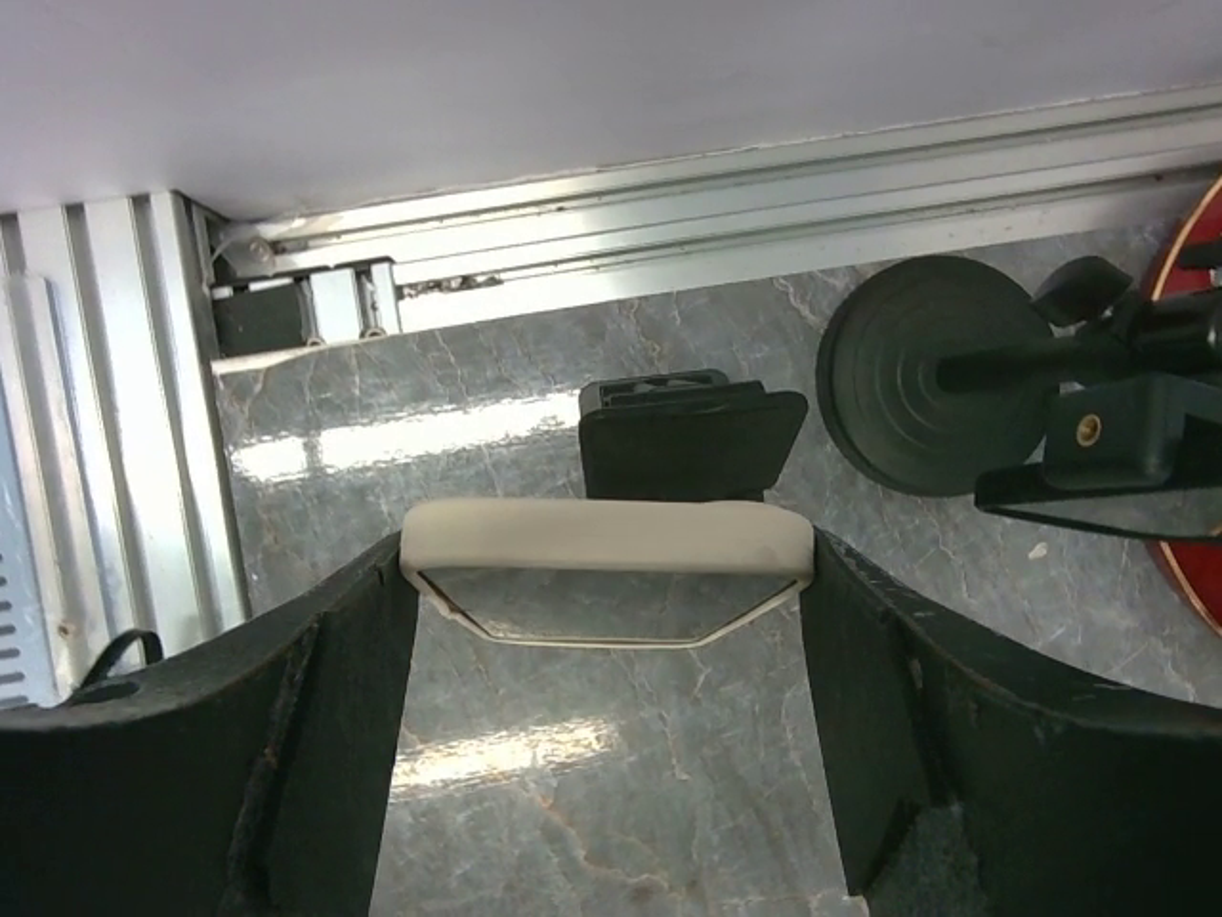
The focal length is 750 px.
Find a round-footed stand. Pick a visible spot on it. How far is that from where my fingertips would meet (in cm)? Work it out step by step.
Where the fingertips would meet: at (613, 555), depth ≈ 14.9 cm
Round-footed stand: at (923, 440), depth ≈ 34.0 cm
Forward = object depth − fingertip depth = 34.0 − 14.9 = 19.1 cm
Right of the fingertips ≈ 13.9 cm
Down from the fingertips ≈ -2.8 cm
Straight-line distance = √(forward² + right² + down²) = √(19.1² + 13.9² + (-2.8)²) = 23.8 cm
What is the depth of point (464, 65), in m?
0.27
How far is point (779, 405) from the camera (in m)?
0.22
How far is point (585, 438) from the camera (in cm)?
22.1
